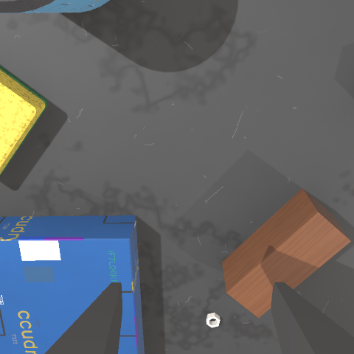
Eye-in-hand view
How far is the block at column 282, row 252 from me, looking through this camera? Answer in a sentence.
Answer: Seen from the camera, the block at column 282, row 252 lies at a depth of 10.7 inches.
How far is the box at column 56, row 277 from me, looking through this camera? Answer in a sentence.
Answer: Seen from the camera, the box at column 56, row 277 lies at a depth of 11.3 inches.
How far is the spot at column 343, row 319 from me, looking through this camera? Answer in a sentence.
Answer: Seen from the camera, the spot at column 343, row 319 lies at a depth of 13.2 inches.
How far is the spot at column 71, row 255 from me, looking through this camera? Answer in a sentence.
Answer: Seen from the camera, the spot at column 71, row 255 lies at a depth of 11.0 inches.
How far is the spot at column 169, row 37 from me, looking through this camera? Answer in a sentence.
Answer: Seen from the camera, the spot at column 169, row 37 lies at a depth of 10.3 inches.
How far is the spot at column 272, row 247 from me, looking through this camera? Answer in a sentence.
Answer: Seen from the camera, the spot at column 272, row 247 lies at a depth of 10.9 inches.
